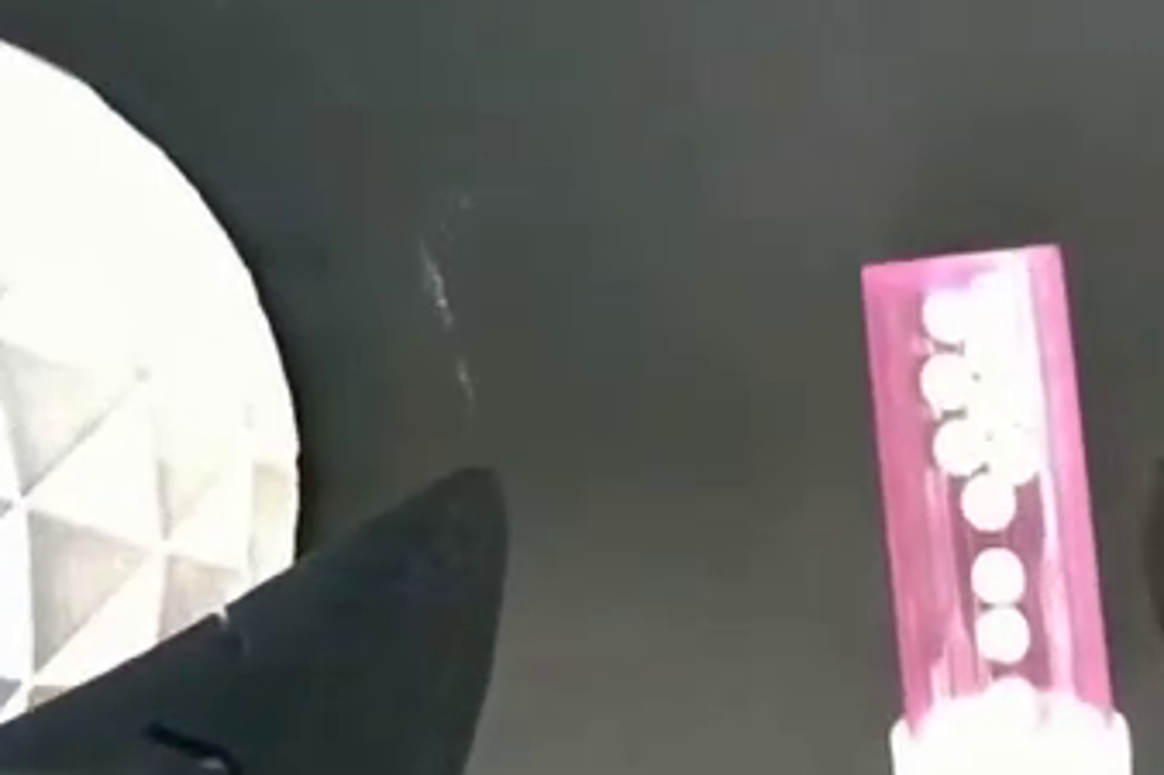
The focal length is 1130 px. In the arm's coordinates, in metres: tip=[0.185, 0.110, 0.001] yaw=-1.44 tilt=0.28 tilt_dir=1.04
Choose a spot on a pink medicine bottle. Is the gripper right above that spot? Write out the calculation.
Pink medicine bottle: at (1003, 532)
Going straight down, the gripper lands at: (869, 491)
Error right in the image ≈ 0.014 m
Error up in the image ≈ 0.004 m
Image right, in the arm's axes = (cos(yaw), sin(yaw)) = (cos(-1.44), sin(-1.44)) = (0.130, -0.991)
Image up, in the arm's axes = (-sin(yaw), cos(yaw)) = (0.991, 0.130)
Move = error right * image right + error up * image up = 0.014 * (0.130, -0.991) + 0.004 * (0.991, 0.130) = (0.006, -0.013) m
New position = tip + move = (0.185, 0.110) + (0.006, -0.013) = (0.191, 0.097) m
Distance to move = sqrt(0.006^2 + (-0.013)^2) = 0.014 m
Lined up (within 0.02 m)? 0.014 < 0.02, so yes
